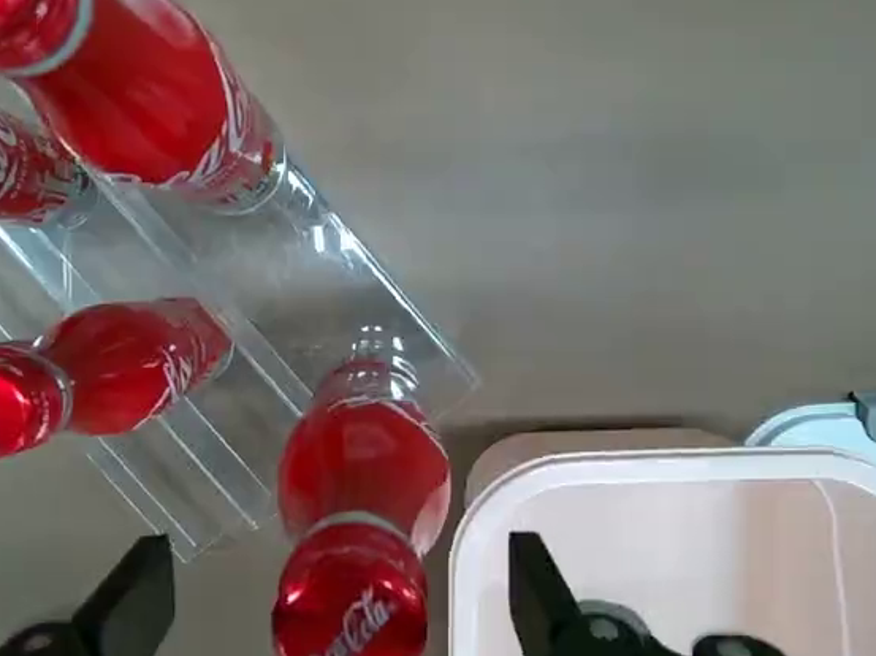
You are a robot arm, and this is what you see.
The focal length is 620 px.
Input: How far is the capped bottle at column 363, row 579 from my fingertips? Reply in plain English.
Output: Approximately 5cm.
